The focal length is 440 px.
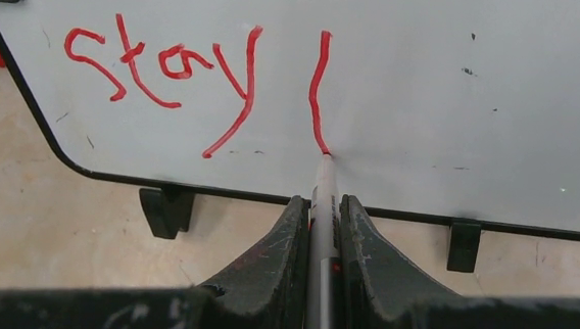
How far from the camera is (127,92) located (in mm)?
212

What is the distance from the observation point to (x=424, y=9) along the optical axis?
5.75 inches

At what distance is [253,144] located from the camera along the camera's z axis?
0.209 m

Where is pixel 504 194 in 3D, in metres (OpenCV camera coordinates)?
(0.095, 0.013, 0.186)

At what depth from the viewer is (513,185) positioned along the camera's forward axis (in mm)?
181

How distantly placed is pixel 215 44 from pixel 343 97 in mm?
56

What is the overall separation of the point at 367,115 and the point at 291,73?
1.40 inches

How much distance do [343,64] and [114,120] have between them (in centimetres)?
12.1

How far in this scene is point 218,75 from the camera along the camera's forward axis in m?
0.190

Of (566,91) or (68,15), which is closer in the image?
(566,91)

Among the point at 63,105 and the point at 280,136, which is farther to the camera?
the point at 63,105

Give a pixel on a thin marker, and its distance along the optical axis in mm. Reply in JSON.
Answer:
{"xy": [323, 207], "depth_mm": 128}

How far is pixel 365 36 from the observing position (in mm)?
159

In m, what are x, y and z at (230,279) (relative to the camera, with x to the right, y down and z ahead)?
(-0.010, 0.020, 0.080)

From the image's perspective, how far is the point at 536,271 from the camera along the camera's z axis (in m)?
0.212

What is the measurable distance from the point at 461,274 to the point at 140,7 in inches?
7.58

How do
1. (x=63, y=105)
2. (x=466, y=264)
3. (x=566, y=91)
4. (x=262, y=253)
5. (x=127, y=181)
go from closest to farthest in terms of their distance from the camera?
(x=262, y=253), (x=566, y=91), (x=466, y=264), (x=63, y=105), (x=127, y=181)

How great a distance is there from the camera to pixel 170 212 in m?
0.240
